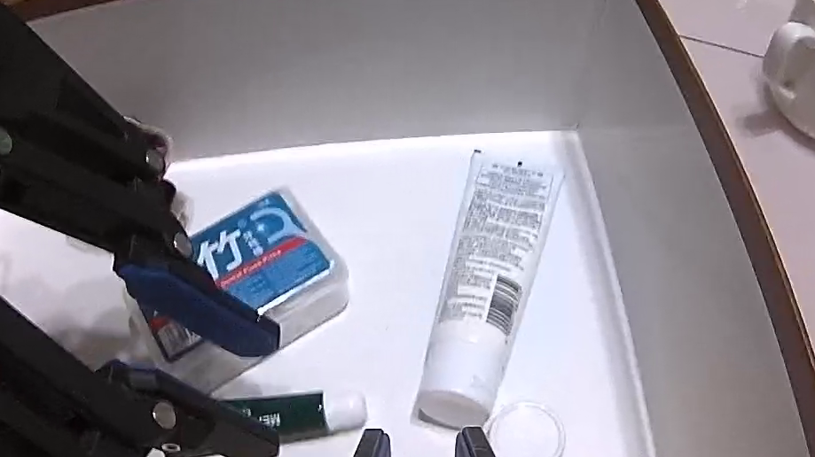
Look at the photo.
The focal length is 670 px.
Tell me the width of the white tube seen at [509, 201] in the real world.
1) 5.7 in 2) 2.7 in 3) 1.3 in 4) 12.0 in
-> 3) 1.3 in
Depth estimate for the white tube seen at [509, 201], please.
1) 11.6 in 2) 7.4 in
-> 1) 11.6 in
